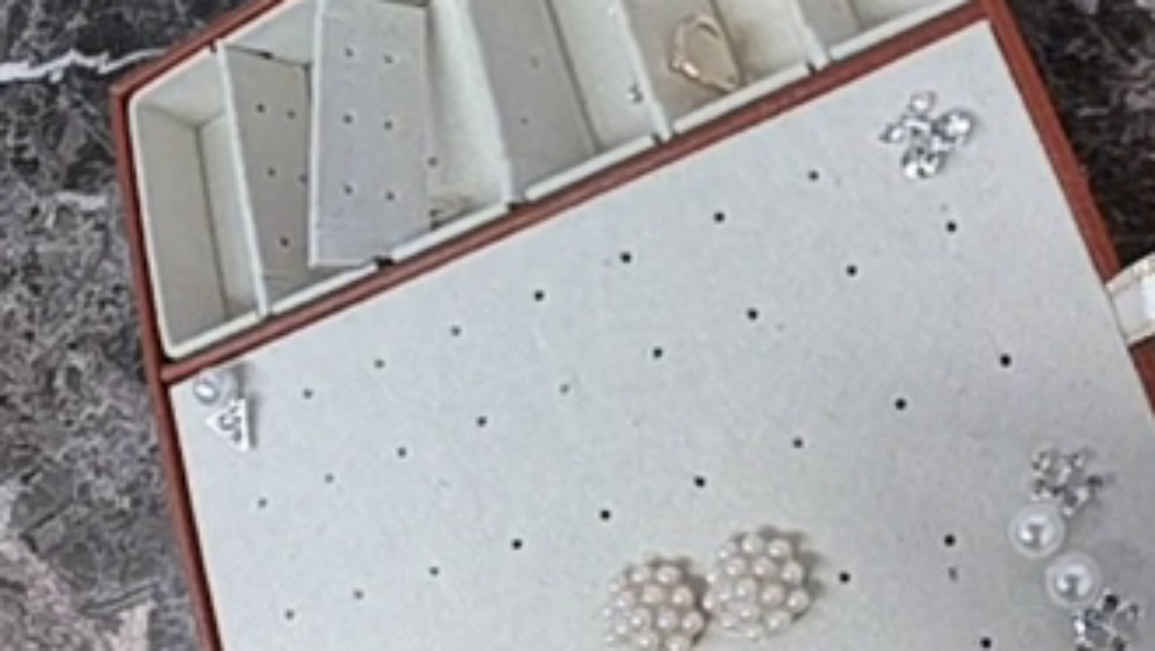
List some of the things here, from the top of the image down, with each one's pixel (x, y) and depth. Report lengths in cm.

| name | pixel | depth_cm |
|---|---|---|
| gold ring | [701, 54] | 18.2 |
| silver crystal earring | [925, 134] | 15.5 |
| silver crystal earring | [222, 400] | 18.6 |

